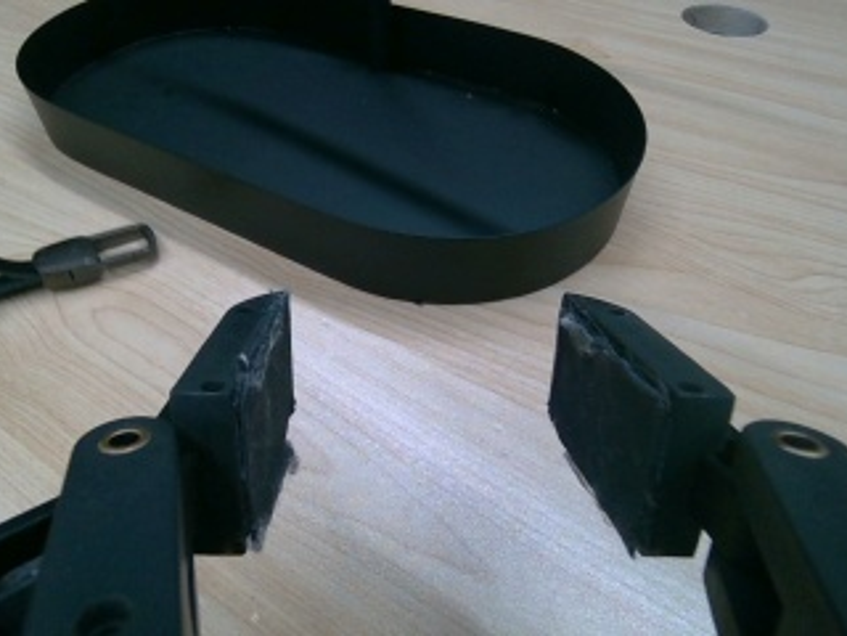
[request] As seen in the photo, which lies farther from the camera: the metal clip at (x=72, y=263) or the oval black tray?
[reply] oval black tray
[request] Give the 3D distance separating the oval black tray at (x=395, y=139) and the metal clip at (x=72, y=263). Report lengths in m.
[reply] 0.15
